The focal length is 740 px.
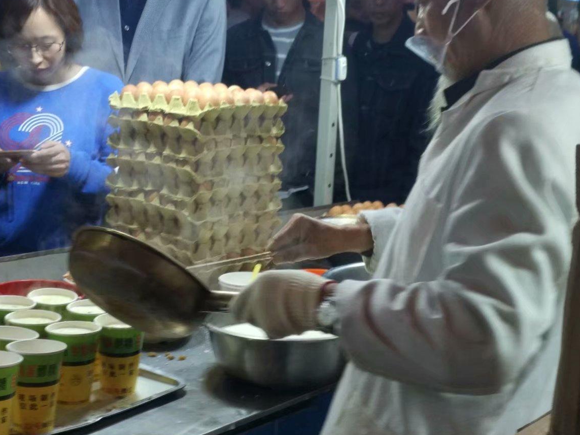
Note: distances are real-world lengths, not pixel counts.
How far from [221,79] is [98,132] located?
2.03ft

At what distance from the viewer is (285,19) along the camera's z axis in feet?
9.92

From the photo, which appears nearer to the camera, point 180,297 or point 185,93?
point 180,297

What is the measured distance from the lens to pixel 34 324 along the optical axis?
5.02 ft

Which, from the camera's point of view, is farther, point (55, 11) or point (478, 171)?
point (55, 11)

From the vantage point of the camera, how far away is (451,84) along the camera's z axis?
52.9 inches

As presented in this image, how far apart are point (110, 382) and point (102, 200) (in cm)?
88

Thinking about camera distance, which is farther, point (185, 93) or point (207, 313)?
point (185, 93)

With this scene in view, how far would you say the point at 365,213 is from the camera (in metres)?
1.70

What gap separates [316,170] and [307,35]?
1.89ft

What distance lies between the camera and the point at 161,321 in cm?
134

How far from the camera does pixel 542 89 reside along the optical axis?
45.2 inches

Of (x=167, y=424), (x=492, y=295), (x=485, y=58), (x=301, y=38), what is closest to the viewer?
(x=492, y=295)

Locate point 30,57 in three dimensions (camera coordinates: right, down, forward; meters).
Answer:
(-0.74, -0.46, 2.08)

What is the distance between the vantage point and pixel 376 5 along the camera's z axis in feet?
10.9

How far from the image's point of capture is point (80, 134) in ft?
7.31

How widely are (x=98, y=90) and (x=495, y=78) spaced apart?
4.66 feet

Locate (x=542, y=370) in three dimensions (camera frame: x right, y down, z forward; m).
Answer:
(0.42, 0.25, 1.24)

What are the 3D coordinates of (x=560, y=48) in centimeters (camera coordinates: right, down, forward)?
(45, -28, 124)

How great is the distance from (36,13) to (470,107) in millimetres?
1378

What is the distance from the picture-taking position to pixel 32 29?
207 centimetres

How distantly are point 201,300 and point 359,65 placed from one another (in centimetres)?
228

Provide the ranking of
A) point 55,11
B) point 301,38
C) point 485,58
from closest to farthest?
point 485,58 → point 55,11 → point 301,38
